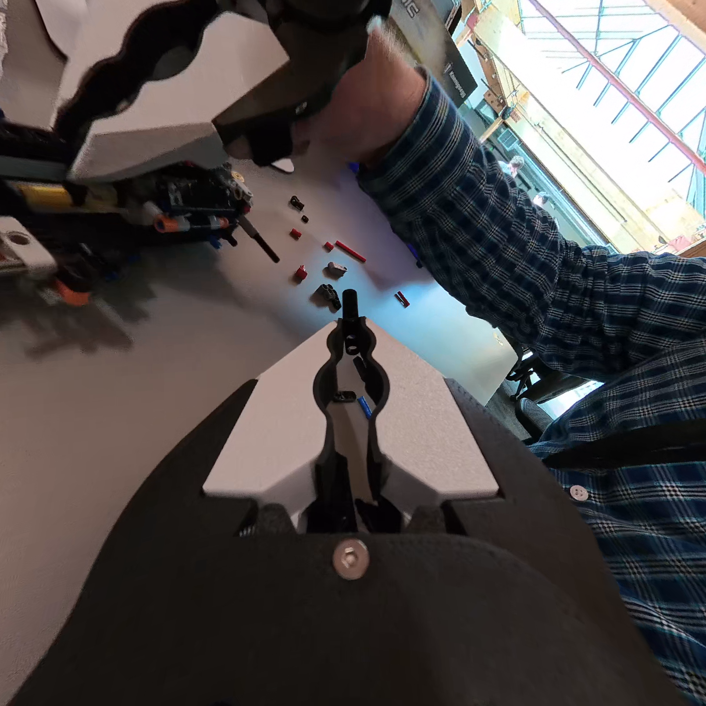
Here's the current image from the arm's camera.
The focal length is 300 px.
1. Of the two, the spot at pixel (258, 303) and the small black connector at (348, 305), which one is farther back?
the spot at pixel (258, 303)
